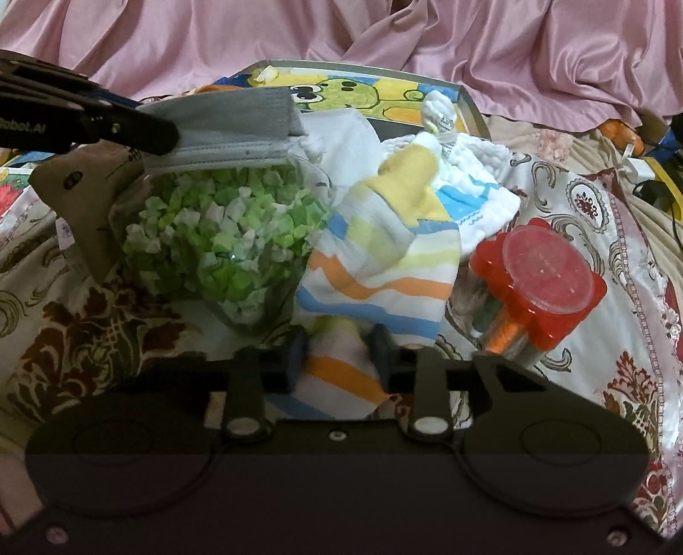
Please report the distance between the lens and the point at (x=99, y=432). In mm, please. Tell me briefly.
42 millimeters or so.
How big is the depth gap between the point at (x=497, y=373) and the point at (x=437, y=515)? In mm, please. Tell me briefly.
Estimated 41 millimeters.
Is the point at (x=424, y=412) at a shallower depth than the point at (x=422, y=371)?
Yep.
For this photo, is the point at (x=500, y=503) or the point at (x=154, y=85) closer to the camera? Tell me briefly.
That's the point at (x=500, y=503).
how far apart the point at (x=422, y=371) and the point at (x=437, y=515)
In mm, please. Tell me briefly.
Around 48 millimeters, point to point.
